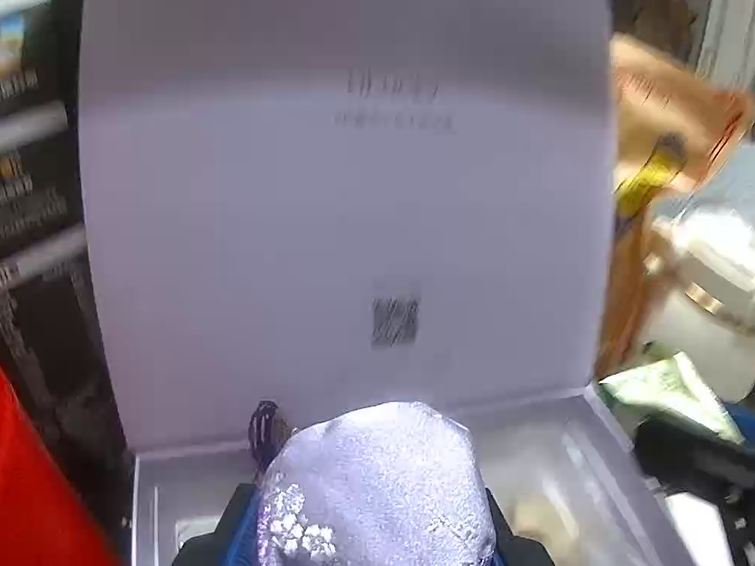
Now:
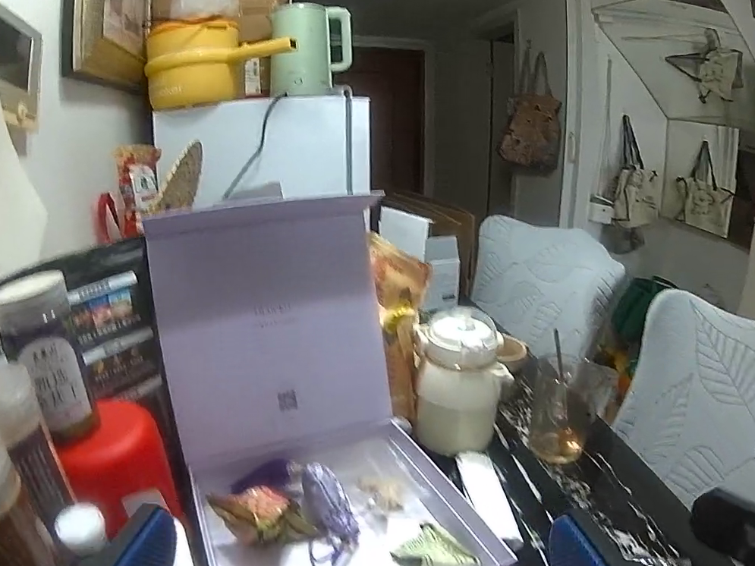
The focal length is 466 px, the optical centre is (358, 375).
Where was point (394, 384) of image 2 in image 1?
[609, 317]
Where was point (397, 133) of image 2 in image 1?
hidden
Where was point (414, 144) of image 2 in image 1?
hidden
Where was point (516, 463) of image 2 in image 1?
hidden
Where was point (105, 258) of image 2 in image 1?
out of view
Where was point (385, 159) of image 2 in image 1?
hidden
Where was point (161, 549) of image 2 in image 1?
on the gripper
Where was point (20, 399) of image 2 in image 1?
out of view
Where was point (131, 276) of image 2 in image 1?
out of view
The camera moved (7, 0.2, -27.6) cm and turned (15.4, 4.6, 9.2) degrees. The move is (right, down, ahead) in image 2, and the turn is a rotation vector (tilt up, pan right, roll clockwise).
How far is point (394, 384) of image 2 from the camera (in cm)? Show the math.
Match in image 1: (609, 317)
Lens distortion: too large to triangulate
Depth by eye ≈ 50.9 cm
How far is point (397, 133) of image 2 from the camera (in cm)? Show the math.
Match in image 1: hidden, so can't triangulate
Depth by eye ≈ 359.7 cm
